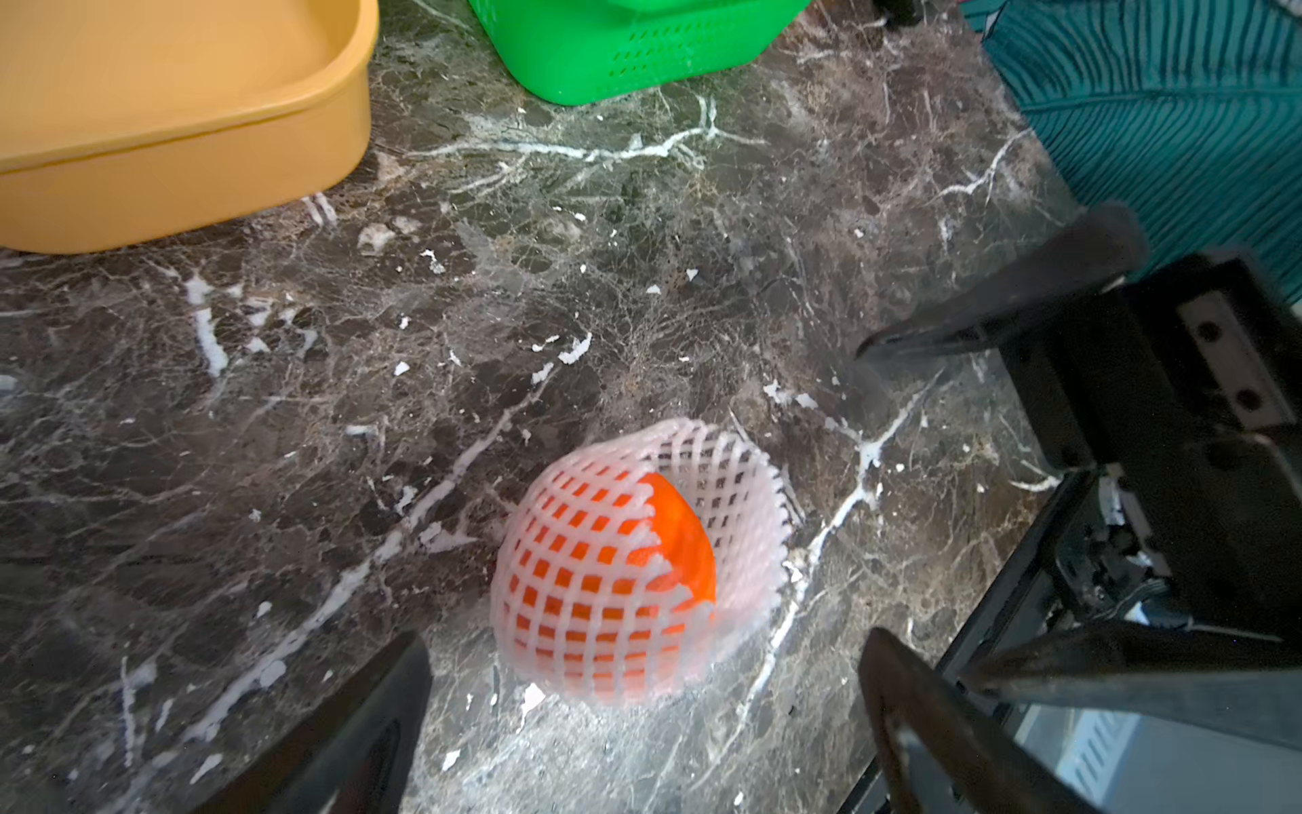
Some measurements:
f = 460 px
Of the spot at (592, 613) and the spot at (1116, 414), the spot at (592, 613) is lower.
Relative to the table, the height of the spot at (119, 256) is 0 millimetres.
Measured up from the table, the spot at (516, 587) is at 54 millimetres.
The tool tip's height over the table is 115 millimetres.
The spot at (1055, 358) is 118 millimetres above the table.
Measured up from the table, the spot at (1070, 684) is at 127 millimetres.
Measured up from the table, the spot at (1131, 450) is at 128 millimetres.
